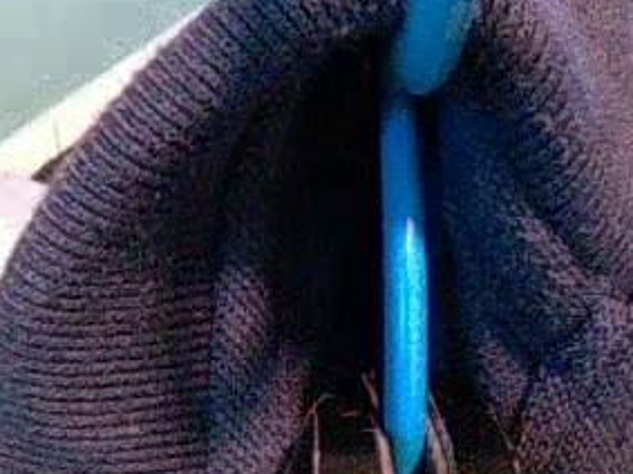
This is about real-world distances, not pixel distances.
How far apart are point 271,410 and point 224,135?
29mm

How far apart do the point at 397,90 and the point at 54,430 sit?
0.046 m

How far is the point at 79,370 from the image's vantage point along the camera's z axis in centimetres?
8.5

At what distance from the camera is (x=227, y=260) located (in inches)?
3.41

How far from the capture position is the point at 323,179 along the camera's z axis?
0.302 ft

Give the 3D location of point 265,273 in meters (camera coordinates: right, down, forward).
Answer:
(-0.005, 0.004, 0.088)

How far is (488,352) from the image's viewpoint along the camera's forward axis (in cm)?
9.3

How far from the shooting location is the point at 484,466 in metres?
0.084

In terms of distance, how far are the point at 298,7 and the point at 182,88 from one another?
0.46 inches

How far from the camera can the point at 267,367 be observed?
0.091m

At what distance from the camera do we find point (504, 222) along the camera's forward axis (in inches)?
3.41

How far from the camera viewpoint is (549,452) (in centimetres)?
9.3

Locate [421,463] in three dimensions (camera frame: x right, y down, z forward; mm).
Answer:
(10, 22, 87)

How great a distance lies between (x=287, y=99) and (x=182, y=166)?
0.011 metres

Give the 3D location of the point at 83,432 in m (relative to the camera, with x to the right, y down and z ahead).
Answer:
(-0.023, 0.019, 0.087)

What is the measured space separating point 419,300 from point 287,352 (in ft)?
0.050

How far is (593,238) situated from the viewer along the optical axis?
0.284 feet
